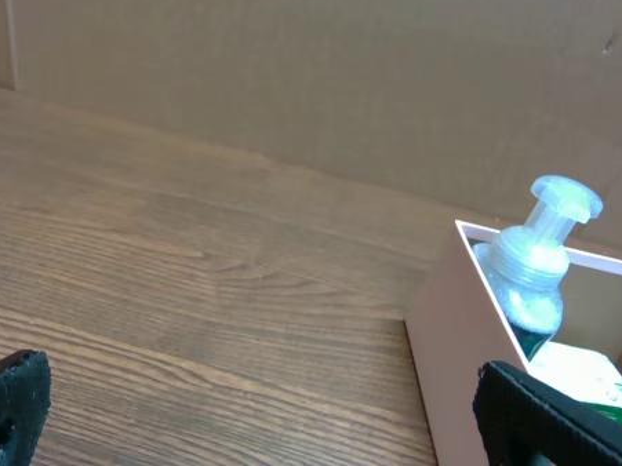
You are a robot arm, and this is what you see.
Q1. Along the approach vector, what's the offset from the TCP to the bottle seen at (524, 259)?
A1. About 0.152 metres.

Q2. Please say whether the bottle seen at (524, 259) lies to the right of the robot's hand. (yes/no)
A2. yes

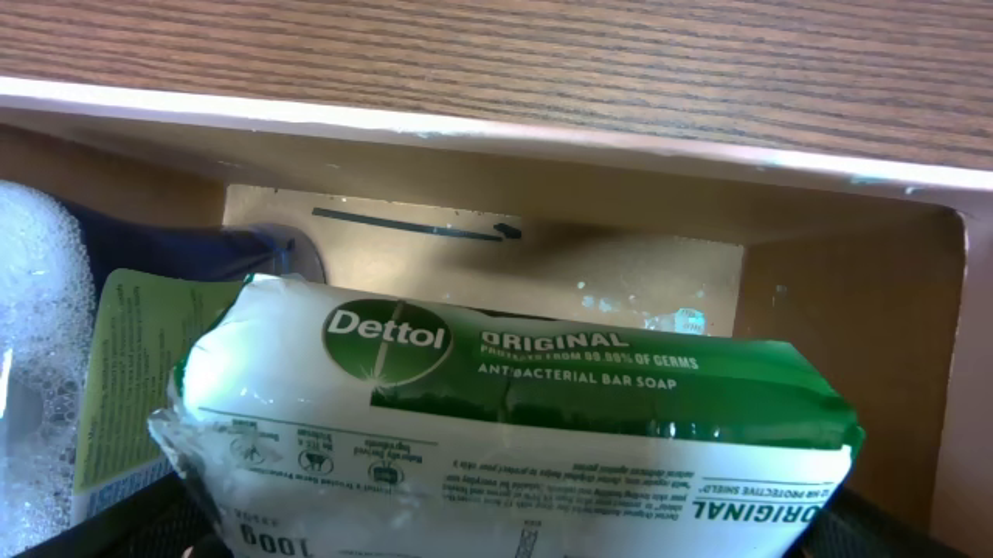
Q3. Along the approach vector, what's the offset from the TCP to the box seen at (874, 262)?
A3. About 0.014 metres.

Q4. Please say whether the box lies to the right of the robot's hand. (yes/no)
A4. yes

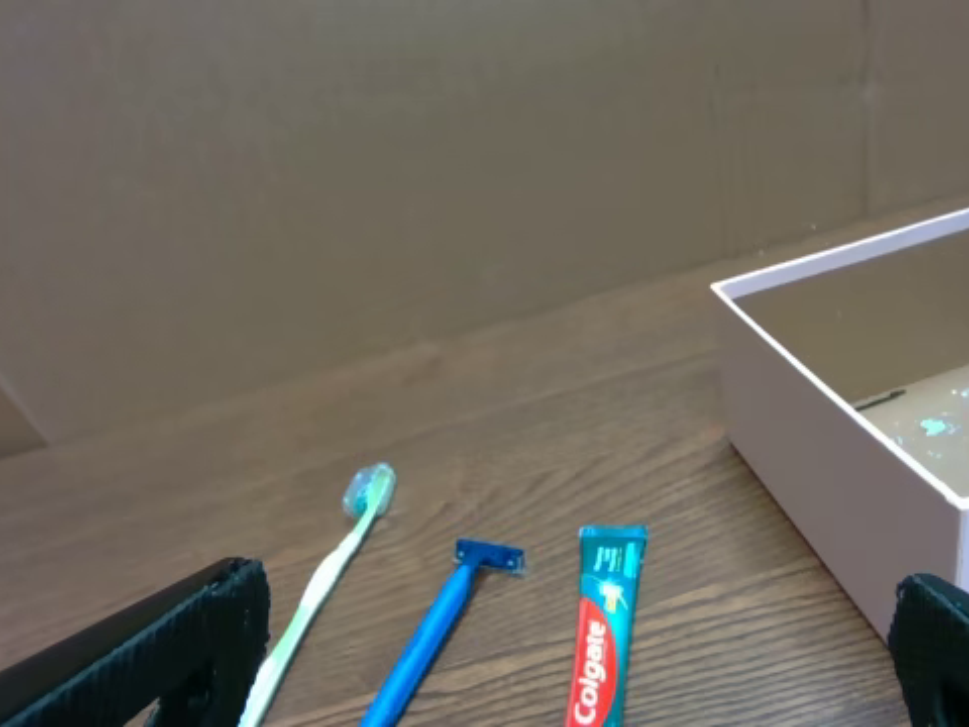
Q5. Along the approach vector, what's the offset from the TCP to the teal toothpaste tube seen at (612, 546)?
A5. About 0.187 metres.

Q6. Please say whether the teal toothpaste tube lies to the right of the robot's hand. (yes/no)
A6. yes

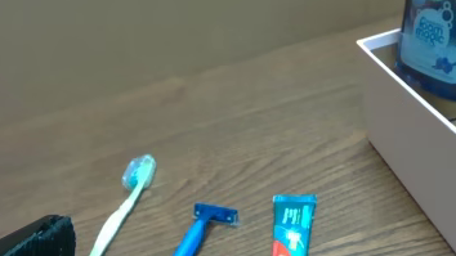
Q7. Along the approach vector, what's the offset from the TCP to the toothbrush seen at (137, 176)?
A7. About 0.260 metres.

Q8. Please say whether the toothbrush seen at (137, 176) lies to the right of the robot's hand. (yes/no)
A8. no

